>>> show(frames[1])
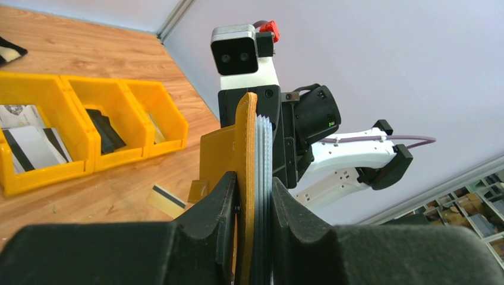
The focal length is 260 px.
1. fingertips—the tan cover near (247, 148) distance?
Approximately 3.4 cm.
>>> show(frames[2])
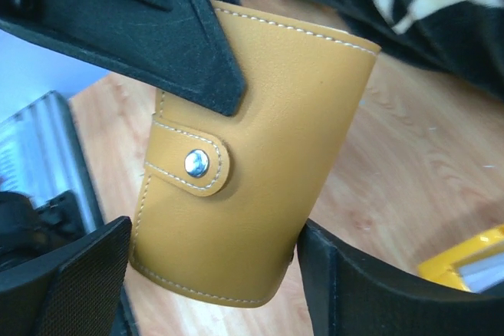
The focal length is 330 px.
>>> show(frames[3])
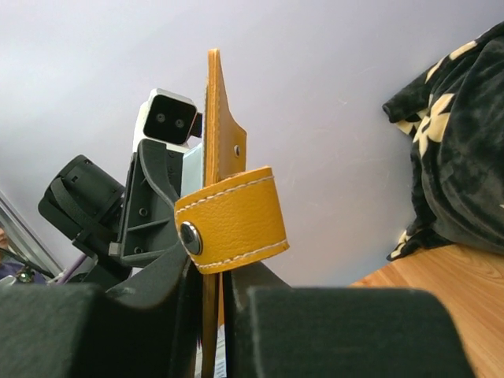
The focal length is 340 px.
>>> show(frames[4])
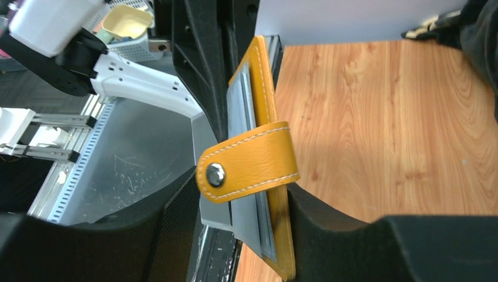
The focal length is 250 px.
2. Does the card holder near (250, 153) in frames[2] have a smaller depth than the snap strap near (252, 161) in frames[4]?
No.
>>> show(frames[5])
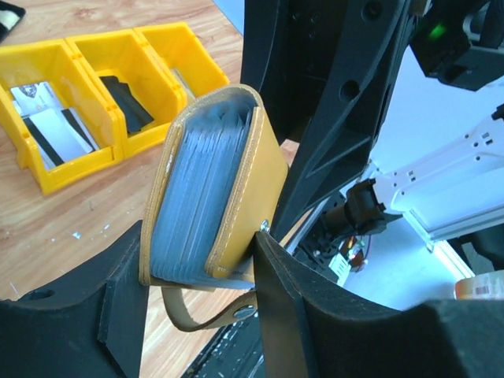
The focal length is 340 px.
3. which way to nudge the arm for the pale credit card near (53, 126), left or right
Left.
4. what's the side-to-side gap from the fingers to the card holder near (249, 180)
1.6 cm right.
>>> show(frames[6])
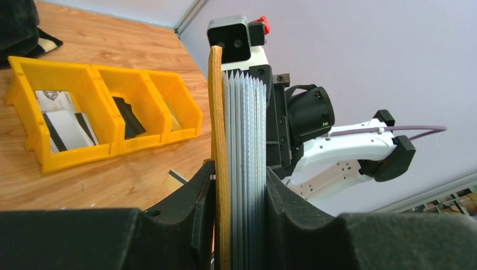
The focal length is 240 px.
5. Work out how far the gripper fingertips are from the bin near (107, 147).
Approximately 38.1 cm.
